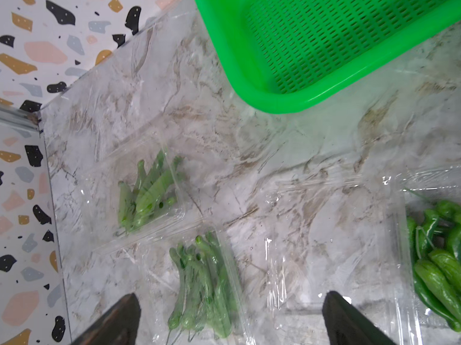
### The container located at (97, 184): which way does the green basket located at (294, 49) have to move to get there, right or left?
left

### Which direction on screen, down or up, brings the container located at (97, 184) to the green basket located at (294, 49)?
up

